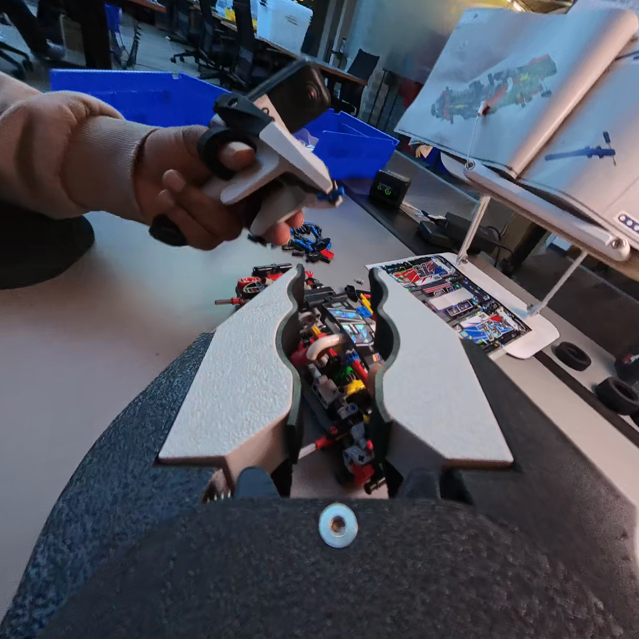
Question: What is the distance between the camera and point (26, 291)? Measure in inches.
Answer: 10.9 inches

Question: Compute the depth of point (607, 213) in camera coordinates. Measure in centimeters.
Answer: 30.6 centimeters

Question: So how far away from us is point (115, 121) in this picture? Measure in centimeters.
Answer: 25.3 centimeters

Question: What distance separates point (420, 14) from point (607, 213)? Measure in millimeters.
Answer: 5739 millimeters

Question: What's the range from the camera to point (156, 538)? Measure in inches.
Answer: 2.1 inches

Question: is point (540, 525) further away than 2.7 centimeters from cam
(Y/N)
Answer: Y

